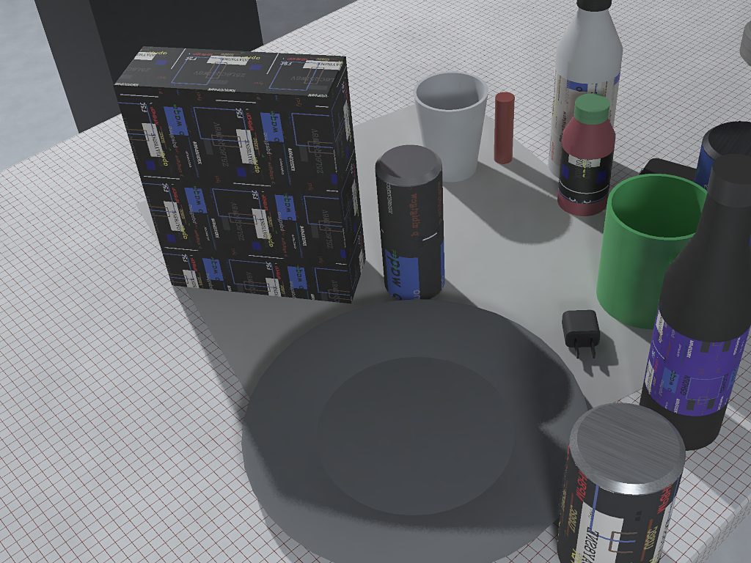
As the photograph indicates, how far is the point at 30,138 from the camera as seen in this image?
2.588m

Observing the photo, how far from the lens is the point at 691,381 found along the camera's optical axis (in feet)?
2.091

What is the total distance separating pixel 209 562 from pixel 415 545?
142mm

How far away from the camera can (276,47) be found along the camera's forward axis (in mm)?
1162

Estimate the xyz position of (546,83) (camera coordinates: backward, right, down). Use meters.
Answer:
(-1.061, 0.192, -0.223)

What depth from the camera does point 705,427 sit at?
0.671 m

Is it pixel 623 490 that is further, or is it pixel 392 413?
pixel 392 413

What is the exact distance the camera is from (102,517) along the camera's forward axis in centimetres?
67.8

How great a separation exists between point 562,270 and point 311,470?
0.298 m

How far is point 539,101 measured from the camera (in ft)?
3.396

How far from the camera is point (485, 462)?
68.6 cm

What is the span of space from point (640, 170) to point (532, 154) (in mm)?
108

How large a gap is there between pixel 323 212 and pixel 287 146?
0.218 feet

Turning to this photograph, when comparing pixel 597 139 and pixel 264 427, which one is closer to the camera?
pixel 264 427

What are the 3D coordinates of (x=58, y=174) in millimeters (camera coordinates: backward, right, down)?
(-994, -334, -112)

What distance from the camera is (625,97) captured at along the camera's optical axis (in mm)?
1030

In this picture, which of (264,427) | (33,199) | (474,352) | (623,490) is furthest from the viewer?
(33,199)
